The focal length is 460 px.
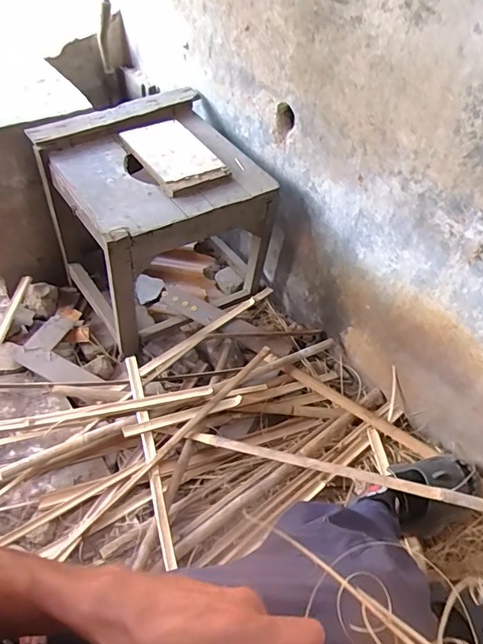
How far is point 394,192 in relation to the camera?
2.855 feet

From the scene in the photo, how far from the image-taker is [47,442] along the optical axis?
3.377 ft

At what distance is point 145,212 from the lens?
0.939m

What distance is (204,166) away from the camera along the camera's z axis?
3.363 feet

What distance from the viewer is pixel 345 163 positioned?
92.8cm

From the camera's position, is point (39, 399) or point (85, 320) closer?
point (39, 399)

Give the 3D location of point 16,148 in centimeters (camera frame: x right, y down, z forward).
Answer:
(-50.3, -38.8, 102.4)

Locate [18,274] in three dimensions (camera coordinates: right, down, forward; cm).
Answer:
(-61.6, -13.2, 126.5)

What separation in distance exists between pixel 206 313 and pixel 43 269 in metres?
0.474

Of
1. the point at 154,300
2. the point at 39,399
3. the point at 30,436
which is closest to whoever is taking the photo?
the point at 30,436

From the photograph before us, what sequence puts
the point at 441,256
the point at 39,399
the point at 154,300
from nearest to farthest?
the point at 441,256 < the point at 39,399 < the point at 154,300

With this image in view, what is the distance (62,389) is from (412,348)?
79.8 cm

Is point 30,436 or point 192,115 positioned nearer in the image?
point 30,436

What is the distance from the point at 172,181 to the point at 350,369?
64.7 cm

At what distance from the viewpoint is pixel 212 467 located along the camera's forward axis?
102.0 cm

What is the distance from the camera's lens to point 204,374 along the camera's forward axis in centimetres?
111.3

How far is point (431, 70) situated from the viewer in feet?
2.341

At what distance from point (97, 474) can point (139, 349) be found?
1.053 feet

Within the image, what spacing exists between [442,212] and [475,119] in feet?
0.533

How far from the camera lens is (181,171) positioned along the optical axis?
1.007 meters

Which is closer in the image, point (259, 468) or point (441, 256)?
point (441, 256)

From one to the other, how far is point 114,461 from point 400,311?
2.317 ft

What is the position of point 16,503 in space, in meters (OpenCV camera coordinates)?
(-0.461, 0.372, 0.940)
